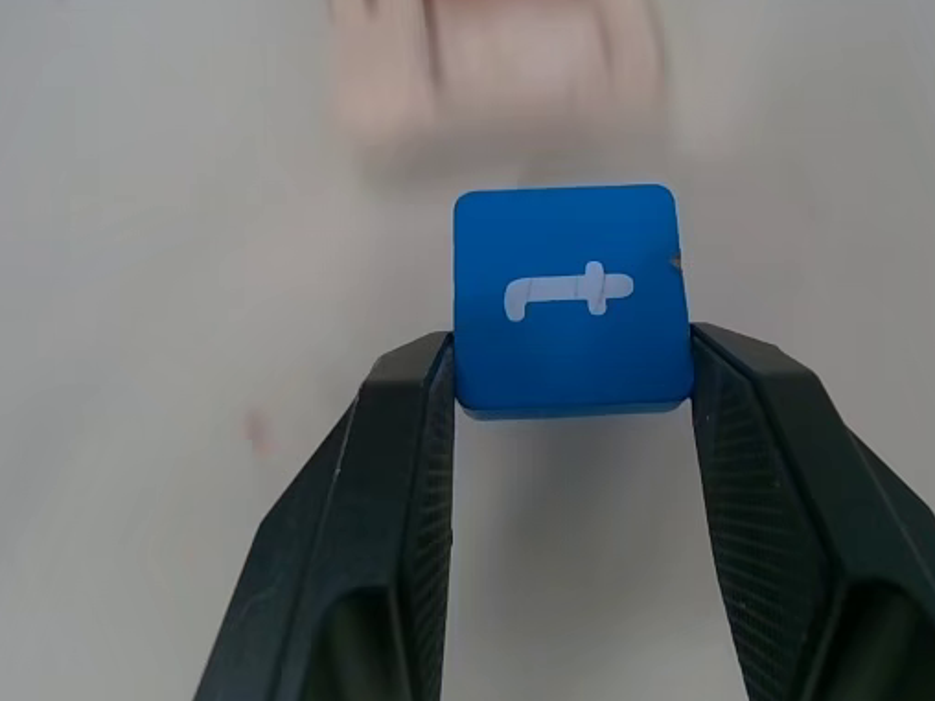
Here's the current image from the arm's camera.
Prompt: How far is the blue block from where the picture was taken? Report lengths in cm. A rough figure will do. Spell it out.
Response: ten centimetres

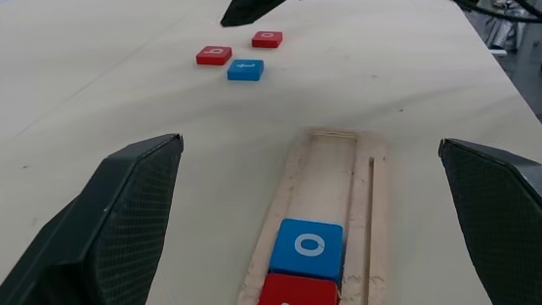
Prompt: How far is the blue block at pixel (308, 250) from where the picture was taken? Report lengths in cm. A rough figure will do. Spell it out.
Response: seventeen centimetres

